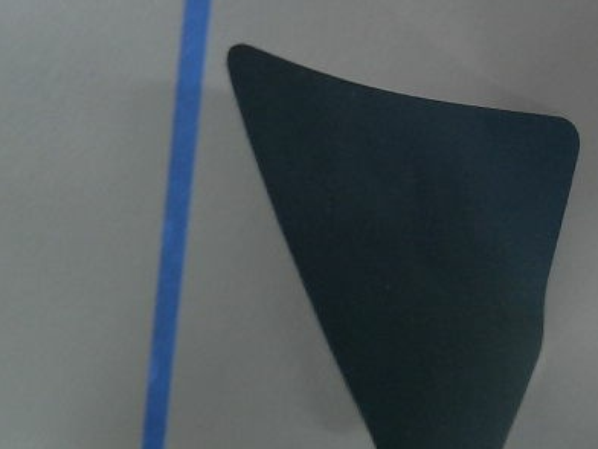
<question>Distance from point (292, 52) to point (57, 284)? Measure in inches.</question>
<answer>5.5 inches</answer>
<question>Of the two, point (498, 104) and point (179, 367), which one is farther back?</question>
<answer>Point (179, 367)</answer>
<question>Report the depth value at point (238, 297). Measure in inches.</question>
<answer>11.6 inches</answer>
